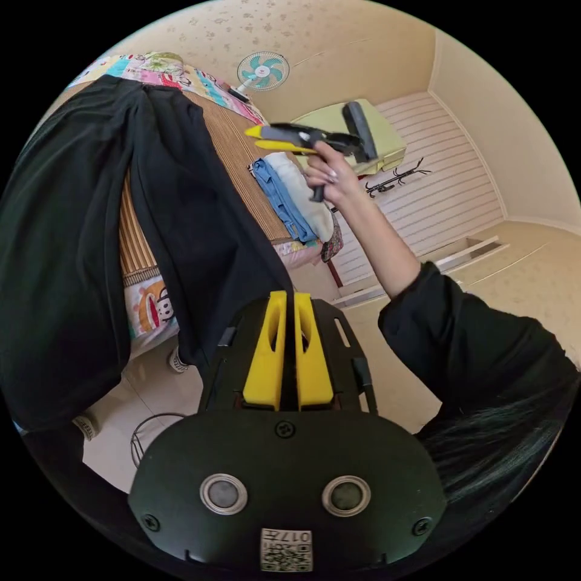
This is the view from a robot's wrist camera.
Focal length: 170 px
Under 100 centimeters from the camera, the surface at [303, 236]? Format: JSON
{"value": true}

